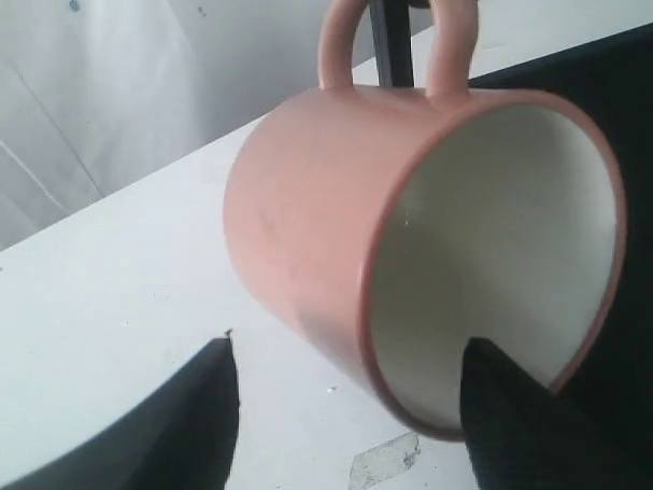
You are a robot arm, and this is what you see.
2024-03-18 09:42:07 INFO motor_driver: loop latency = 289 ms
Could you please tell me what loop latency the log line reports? The log line reports a loop latency of 289 ms.
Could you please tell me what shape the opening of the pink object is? The opening is round.
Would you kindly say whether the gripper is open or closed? The gripper is open, with a clear gap between its two dark fingers.
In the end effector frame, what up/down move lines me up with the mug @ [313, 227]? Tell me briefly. 3.3 centimetres up relative to the gripper axis.
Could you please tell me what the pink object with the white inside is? It is a mug lying on its side.
